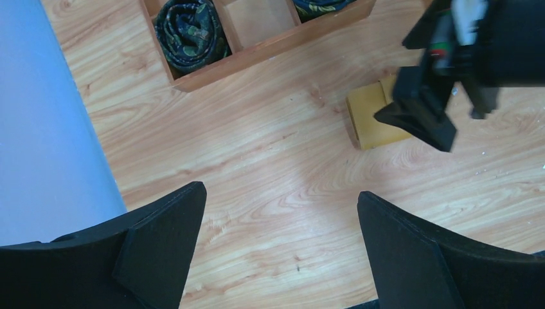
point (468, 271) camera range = 6 centimetres
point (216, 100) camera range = 38 centimetres
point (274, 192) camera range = 38 centimetres
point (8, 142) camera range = 32 centimetres
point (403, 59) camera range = 35 centimetres
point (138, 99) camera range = 40 centimetres
